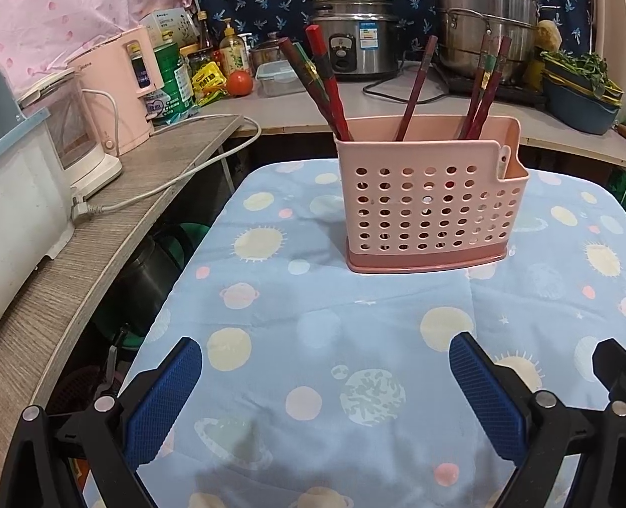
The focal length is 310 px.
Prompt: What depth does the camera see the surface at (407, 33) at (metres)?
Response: From the viewpoint of this photo, the surface at (407, 33) is 0.836 metres away.

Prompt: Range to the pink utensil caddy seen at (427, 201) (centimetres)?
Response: The depth of the pink utensil caddy seen at (427, 201) is 25.5 centimetres.

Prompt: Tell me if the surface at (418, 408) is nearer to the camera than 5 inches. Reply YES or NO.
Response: NO

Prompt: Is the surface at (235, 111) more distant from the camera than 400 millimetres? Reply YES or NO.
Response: YES

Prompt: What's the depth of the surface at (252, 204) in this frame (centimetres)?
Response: The camera is separated from the surface at (252, 204) by 44.2 centimetres.

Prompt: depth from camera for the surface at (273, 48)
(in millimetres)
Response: The camera sees the surface at (273, 48) at a depth of 799 millimetres.

